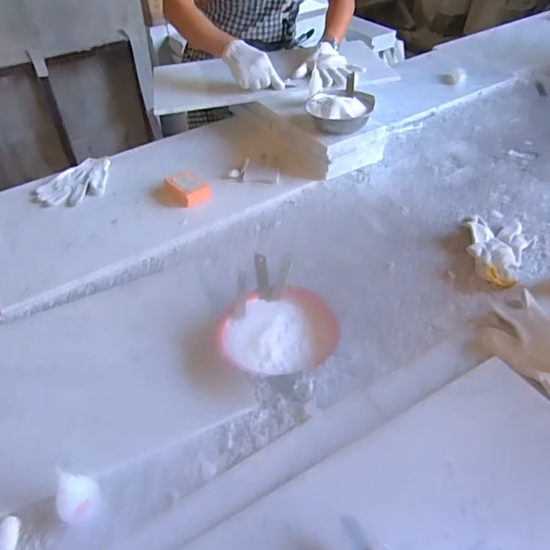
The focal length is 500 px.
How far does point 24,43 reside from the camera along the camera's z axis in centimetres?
158.6

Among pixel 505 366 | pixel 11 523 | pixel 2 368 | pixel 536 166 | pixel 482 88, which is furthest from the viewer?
pixel 482 88

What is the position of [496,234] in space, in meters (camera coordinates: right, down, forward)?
(0.389, -0.073, 0.873)

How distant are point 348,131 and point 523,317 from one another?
500mm

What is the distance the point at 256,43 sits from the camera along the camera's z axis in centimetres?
136.4

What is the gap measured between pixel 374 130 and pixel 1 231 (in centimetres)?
77.4

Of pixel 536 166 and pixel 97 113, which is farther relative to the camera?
pixel 97 113

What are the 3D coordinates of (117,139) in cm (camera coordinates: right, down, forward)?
(-66.6, -57.4, 207.2)

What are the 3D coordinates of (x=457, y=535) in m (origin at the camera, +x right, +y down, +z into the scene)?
(0.182, 0.259, 0.515)

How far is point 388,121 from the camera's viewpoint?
1200 mm

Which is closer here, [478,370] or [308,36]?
[478,370]

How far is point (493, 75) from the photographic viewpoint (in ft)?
4.308

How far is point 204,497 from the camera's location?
23.03 inches

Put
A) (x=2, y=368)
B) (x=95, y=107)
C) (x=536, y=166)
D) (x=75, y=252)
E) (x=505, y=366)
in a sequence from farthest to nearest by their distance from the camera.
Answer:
(x=95, y=107) > (x=536, y=166) > (x=75, y=252) > (x=2, y=368) > (x=505, y=366)

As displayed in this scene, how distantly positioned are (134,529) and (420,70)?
1.294m

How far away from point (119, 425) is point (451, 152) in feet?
2.856

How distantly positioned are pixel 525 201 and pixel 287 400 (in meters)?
0.619

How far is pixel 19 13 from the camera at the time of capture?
1521 millimetres

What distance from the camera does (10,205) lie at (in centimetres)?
103.4

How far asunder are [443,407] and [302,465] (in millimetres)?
185

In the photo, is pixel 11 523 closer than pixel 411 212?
Yes

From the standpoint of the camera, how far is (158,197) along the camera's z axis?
100.5 centimetres

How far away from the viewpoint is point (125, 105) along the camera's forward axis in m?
1.967
